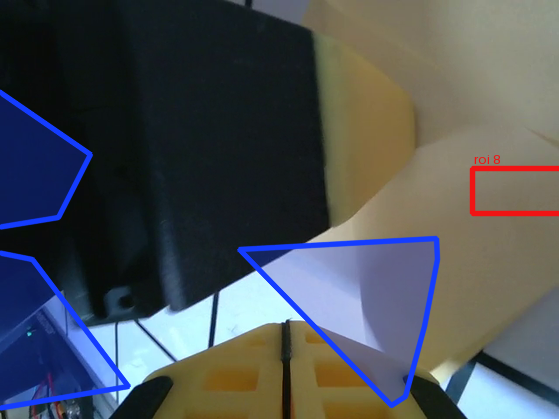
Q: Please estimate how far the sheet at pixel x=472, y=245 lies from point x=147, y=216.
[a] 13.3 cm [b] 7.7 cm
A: b
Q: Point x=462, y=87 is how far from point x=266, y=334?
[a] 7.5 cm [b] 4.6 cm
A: a
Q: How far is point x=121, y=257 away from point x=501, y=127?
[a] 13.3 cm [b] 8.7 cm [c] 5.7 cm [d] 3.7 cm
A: b
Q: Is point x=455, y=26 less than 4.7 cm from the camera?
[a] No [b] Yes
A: a
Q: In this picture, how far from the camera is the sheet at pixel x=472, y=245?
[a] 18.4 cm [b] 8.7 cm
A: b
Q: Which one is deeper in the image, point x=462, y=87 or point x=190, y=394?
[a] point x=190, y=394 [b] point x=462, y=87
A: b
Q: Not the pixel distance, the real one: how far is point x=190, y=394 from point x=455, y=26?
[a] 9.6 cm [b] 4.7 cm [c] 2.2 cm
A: a
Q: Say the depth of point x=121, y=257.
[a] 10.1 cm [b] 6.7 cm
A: b
